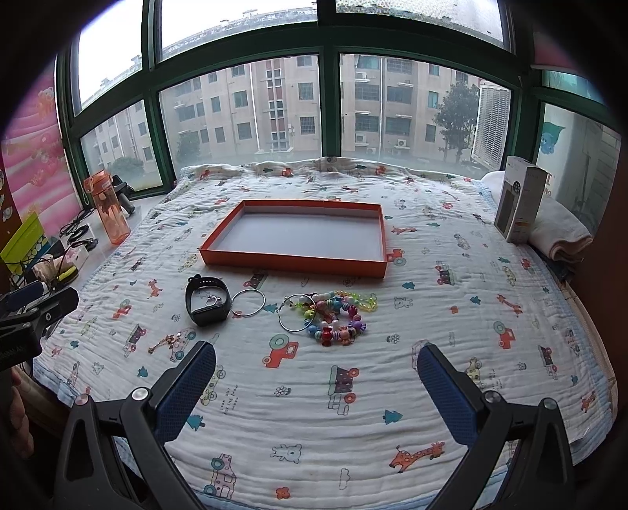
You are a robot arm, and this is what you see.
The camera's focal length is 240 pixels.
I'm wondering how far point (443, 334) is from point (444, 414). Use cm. 21.7 centimeters
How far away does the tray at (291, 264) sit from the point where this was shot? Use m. 0.354 meters
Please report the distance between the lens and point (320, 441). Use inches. 7.1 inches
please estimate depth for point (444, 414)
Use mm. 73 millimeters
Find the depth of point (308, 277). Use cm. 35.3 centimeters
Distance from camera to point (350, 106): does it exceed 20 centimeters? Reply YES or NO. YES
